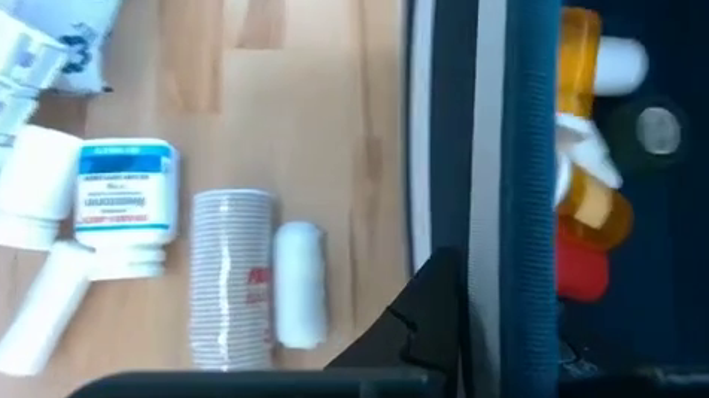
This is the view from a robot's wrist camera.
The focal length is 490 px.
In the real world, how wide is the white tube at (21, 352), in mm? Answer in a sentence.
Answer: From the image, the width of the white tube at (21, 352) is estimated at 27mm.
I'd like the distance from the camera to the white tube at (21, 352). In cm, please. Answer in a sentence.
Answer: Along the camera's viewing axis, the white tube at (21, 352) is 28.4cm out.
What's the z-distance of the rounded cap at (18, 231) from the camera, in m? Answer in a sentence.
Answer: The rounded cap at (18, 231) lies at roughly 0.281m from the camera.
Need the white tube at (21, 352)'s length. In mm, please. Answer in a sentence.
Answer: In the real world, the longest dimension of the white tube at (21, 352) is about 82mm.
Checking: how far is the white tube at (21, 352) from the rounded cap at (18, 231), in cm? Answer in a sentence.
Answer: The real-world distance between the white tube at (21, 352) and the rounded cap at (18, 231) is approximately 7.2cm.
